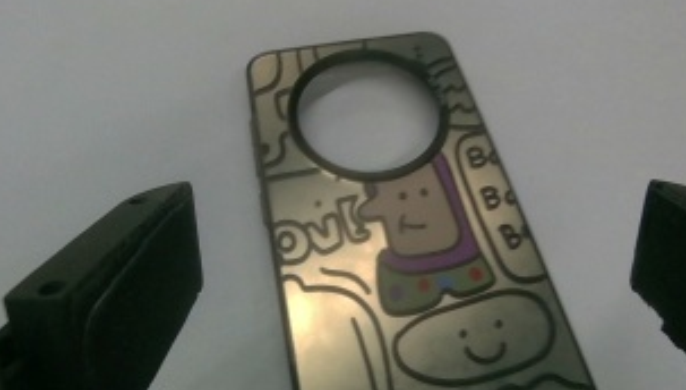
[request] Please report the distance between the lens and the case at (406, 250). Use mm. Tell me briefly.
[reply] About 147 mm from the camera.
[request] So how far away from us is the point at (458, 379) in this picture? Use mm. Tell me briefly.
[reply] That's 132 mm.
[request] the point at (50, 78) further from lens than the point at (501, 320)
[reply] Yes
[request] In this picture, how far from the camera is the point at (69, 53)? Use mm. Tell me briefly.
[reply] Approximately 196 mm.
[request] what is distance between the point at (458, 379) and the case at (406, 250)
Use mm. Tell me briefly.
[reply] Straight line: 38 mm.
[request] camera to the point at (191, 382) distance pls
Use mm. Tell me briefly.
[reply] Roughly 142 mm.
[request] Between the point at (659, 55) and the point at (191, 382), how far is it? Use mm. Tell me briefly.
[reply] Close to 219 mm.
